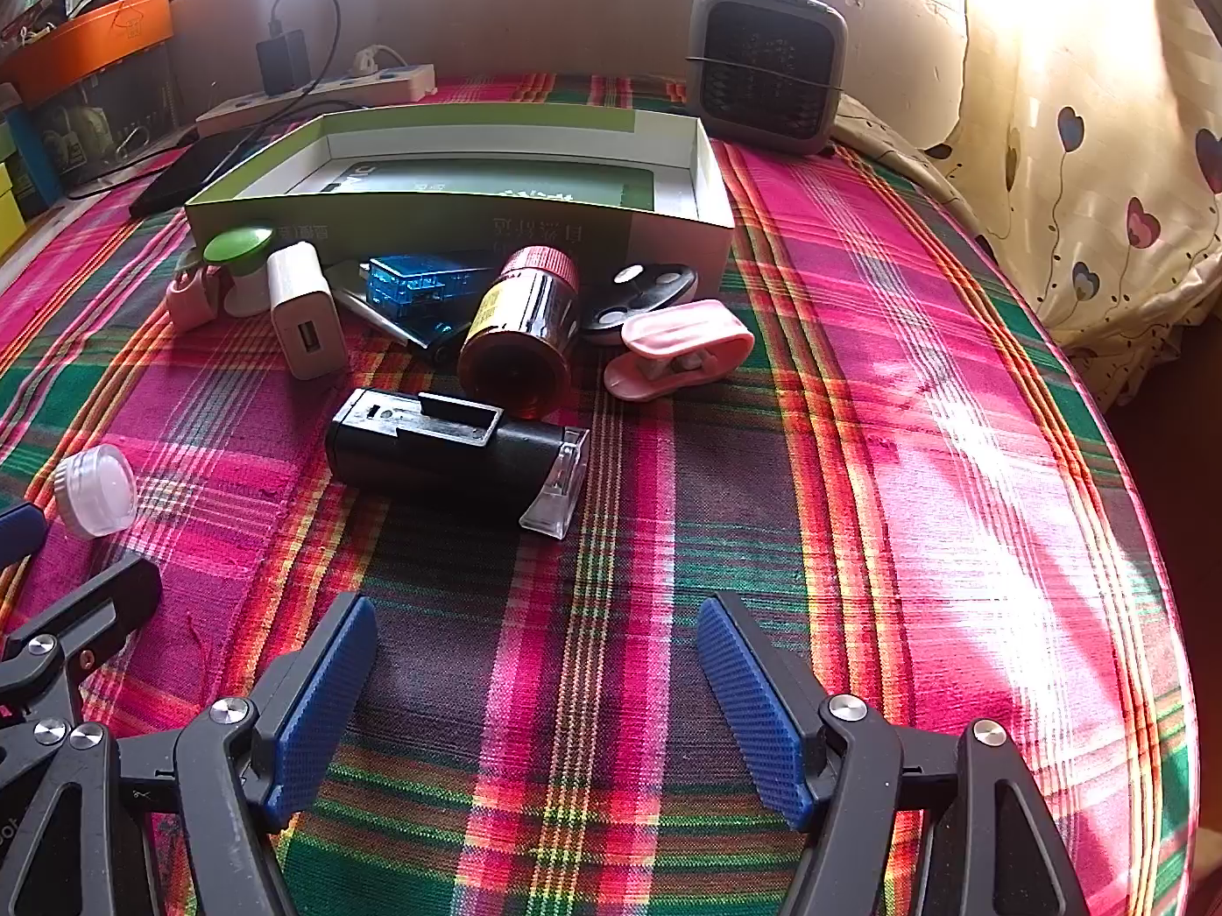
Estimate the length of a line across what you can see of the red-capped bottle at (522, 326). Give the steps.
True size ≈ 2.8 cm
Endpoints: (478, 309), (571, 346)
Apparent size = sqrt((571 - 478)^2 + (346 - 309)^2) = 100 px
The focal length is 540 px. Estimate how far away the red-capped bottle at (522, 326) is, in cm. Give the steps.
Depth = focal length * true size / apparent size = 540 * 2.8 / 100 = 15.1 cm
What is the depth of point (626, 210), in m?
0.173
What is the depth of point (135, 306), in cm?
21.4
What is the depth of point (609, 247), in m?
0.185
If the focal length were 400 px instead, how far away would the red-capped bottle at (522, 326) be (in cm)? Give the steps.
Depth = focal length * true size / apparent size = 400 * 2.8 / 100 = 11.2 cm
